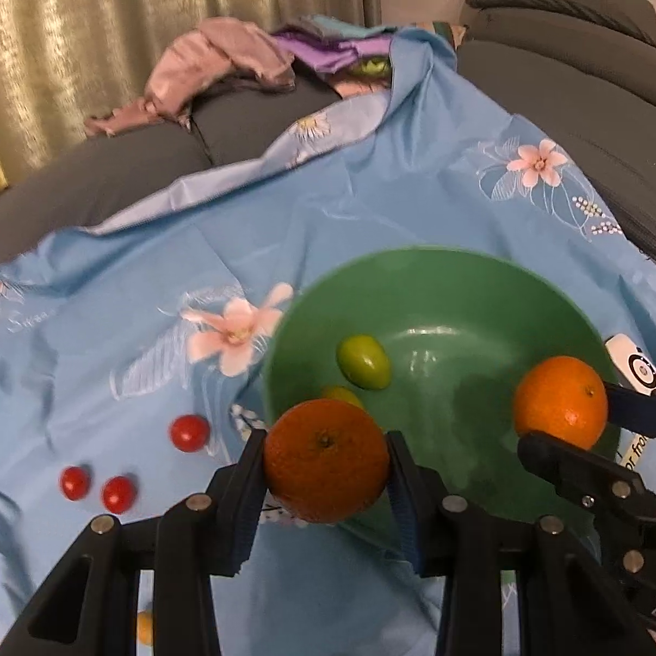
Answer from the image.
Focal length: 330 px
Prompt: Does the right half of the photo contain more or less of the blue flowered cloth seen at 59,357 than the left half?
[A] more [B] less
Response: B

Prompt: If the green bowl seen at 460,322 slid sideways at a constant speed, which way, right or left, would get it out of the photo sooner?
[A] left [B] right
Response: B

